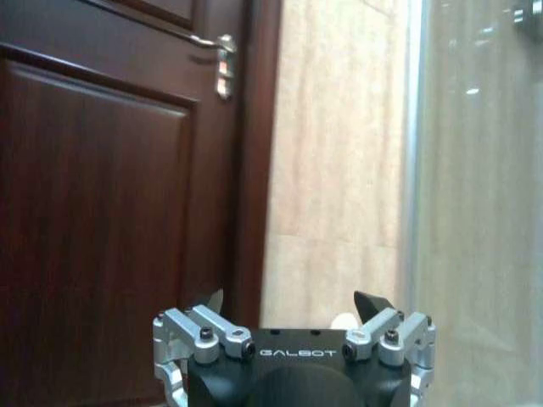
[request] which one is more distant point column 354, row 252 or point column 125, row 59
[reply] point column 354, row 252
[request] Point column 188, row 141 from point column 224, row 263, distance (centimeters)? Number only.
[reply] 26.3
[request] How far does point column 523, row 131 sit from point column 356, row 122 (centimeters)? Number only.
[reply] 87.7
